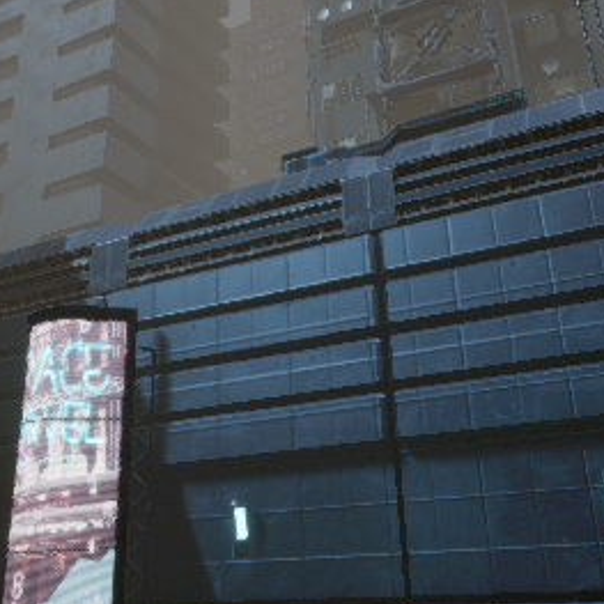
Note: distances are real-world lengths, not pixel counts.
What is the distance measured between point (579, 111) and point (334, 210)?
4630mm

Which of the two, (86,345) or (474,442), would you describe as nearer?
(474,442)

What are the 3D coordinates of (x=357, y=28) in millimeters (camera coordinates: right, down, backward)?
(2585, -12783, -33622)

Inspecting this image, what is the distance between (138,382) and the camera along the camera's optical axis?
14.2m

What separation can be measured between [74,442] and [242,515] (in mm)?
4028

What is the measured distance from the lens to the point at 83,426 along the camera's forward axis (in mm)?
14537

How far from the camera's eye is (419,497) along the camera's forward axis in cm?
1139

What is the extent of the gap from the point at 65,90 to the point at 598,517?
38.4 m

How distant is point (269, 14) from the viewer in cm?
7499

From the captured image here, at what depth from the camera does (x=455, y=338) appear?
38.0 ft

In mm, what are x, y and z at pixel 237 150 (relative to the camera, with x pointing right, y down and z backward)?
(-6534, -15608, -74735)

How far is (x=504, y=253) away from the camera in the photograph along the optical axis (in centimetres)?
1175

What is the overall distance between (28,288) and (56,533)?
18.1ft

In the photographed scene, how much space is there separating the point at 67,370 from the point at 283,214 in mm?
5421

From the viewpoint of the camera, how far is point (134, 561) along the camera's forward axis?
1340 centimetres

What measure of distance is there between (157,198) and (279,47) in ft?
126

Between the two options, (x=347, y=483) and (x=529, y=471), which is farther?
(x=347, y=483)

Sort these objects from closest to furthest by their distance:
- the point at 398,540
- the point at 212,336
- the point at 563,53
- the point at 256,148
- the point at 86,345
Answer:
the point at 398,540 < the point at 212,336 < the point at 86,345 < the point at 563,53 < the point at 256,148

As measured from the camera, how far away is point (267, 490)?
41.3ft

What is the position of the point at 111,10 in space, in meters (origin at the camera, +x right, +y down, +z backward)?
(-10.60, -16.31, -40.55)

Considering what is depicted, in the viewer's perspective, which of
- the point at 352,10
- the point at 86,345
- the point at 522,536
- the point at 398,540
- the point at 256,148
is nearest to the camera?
the point at 522,536

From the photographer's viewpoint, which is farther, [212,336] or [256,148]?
[256,148]

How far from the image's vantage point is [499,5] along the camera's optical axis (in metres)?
27.7
